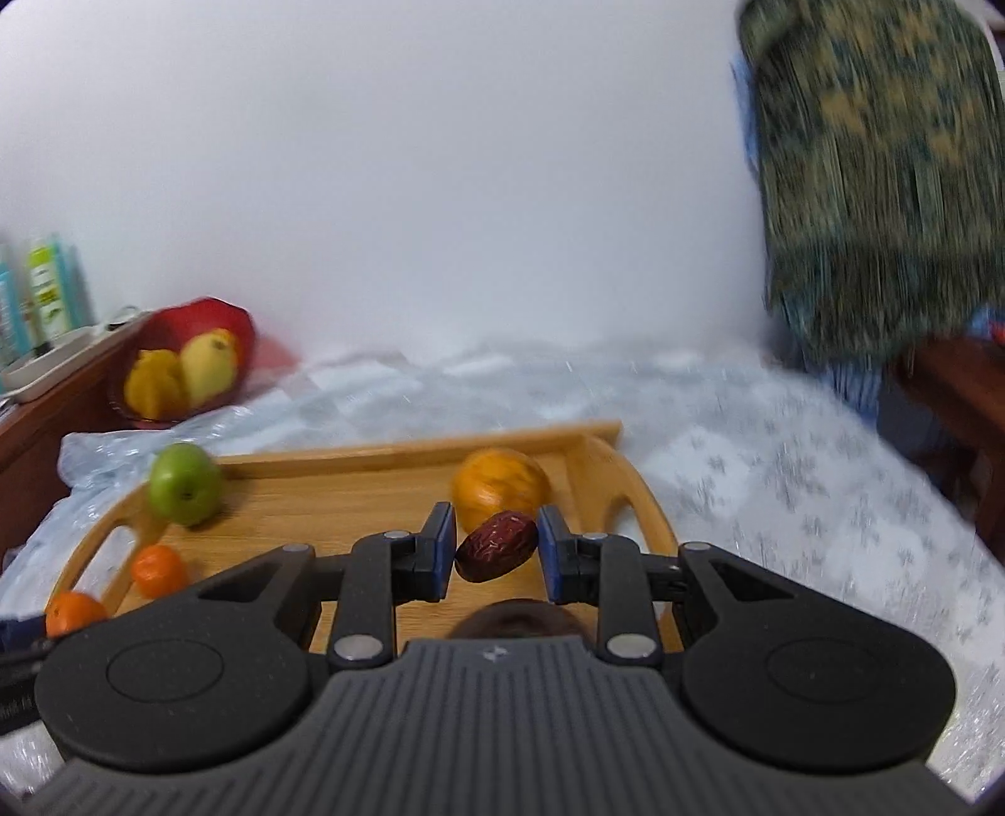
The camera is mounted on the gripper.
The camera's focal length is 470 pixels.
**Question:** With view-space z negative in front of the camera, would the wrinkled brown date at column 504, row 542 or the apple have a z of greater magnitude? Answer the apple or the wrinkled brown date.
**Answer:** the apple

**Question:** Which of the wrinkled brown date or the apple could the wrist camera touch with a shorter straight move?
**Answer:** the wrinkled brown date

**Question:** Someone mistakenly called the bigger of these two the smaller one. Which did they call smaller, the wrinkled brown date or the apple?
**Answer:** the apple

